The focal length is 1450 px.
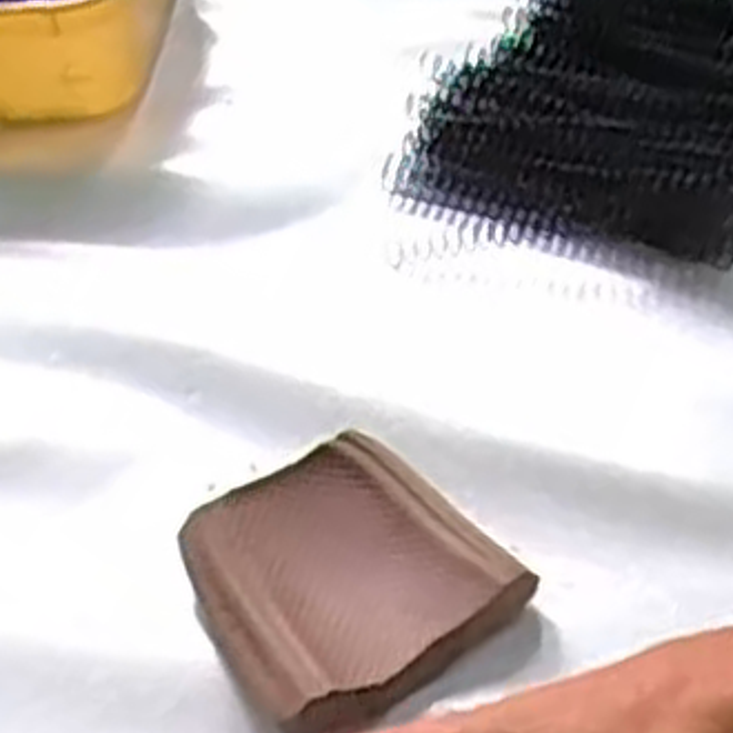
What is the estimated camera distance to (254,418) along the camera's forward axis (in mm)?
532

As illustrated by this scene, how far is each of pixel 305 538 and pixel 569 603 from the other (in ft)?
0.283

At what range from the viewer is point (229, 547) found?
18.49 inches

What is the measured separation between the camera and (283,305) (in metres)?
0.578

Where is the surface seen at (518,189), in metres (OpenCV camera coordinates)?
(0.064, -0.074, 0.600)

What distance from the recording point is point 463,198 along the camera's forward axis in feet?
2.015

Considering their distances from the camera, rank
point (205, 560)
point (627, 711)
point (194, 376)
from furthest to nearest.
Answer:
point (194, 376), point (205, 560), point (627, 711)

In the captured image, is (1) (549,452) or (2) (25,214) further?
(2) (25,214)

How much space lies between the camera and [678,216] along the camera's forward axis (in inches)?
22.18

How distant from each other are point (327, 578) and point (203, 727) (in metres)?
0.056

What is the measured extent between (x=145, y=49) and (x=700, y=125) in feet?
0.902

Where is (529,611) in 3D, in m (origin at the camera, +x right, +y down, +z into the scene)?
(0.052, 0.077, 0.463)

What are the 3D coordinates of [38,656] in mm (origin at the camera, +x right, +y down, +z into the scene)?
(-102, 90, 470)

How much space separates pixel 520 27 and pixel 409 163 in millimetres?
96

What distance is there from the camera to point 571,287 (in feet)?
1.895

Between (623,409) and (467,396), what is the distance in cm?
5.6

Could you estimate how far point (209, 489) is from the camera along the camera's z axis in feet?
1.688

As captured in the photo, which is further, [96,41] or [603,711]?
[96,41]

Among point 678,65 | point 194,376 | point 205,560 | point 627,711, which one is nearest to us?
point 627,711

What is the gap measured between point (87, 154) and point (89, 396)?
16.6 centimetres

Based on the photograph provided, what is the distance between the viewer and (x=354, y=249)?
1.982 ft

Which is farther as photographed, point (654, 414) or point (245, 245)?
point (245, 245)

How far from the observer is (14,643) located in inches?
18.68
